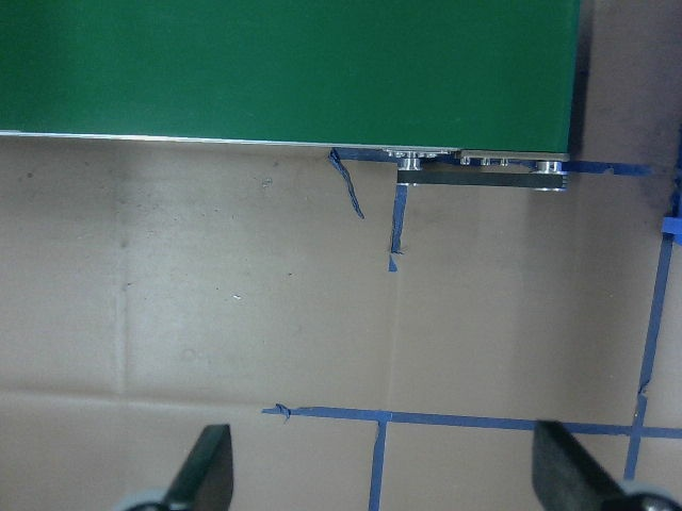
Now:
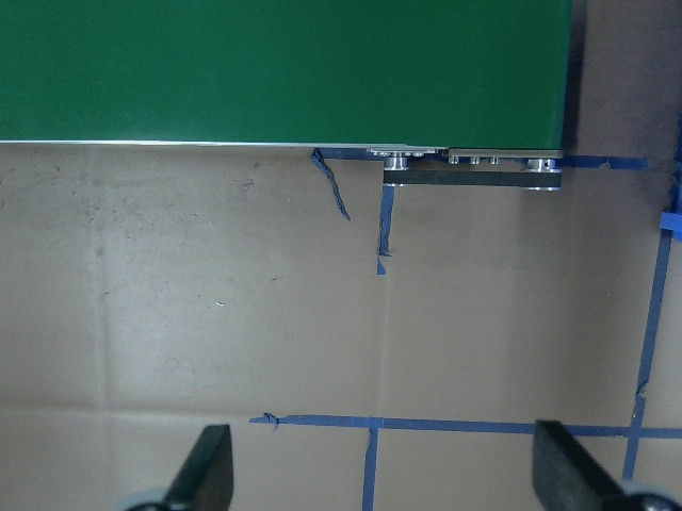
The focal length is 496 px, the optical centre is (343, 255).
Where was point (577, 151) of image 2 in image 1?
[582, 157]
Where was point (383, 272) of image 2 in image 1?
[394, 269]
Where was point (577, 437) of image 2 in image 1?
[579, 435]
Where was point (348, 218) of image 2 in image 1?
[363, 217]
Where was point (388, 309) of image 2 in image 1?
[398, 305]
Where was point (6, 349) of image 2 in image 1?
[30, 337]
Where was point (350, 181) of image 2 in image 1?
[365, 181]
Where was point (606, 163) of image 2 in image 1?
[610, 169]
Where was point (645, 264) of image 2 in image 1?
[647, 267]
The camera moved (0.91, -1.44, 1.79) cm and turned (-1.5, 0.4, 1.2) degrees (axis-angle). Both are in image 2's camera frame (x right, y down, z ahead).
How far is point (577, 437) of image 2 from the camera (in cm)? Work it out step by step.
In image 1: (579, 435)
Lens distortion: small
Without the rotation = (579, 435) rotated by (1.5, -0.4, -1.2) degrees = (576, 415)
Shift in y = 415 − 437 = -22 px
Pixels from centre = 415 − 255 = 160 px
Depth = (focal length × move down − pixels from centre × move ahead) ÷ shift = (496 × (-1.44) − 160 × 1.79) ÷ (-22) = (-714.24 − 286.4) ÷ (-22) = -1000.64 ÷ (-22) = 45.5 cm
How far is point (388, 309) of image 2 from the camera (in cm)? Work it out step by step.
In image 1: (398, 305)
Lens distortion: small
Without the rotation = (398, 305) rotated by (1.5, -0.4, -1.2) degrees = (395, 291)
Shift in y = 291 − 309 = -18 px
Pixels from centre = 291 − 255 = 36 px
Depth = (focal length × move down − pixels from centre × move ahead) ÷ shift = (496 × (-1.44) − 36 × 1.79) ÷ (-18) = (-714.24 − 64.44) ÷ (-18) = -778.68 ÷ (-18) = 43.3 cm
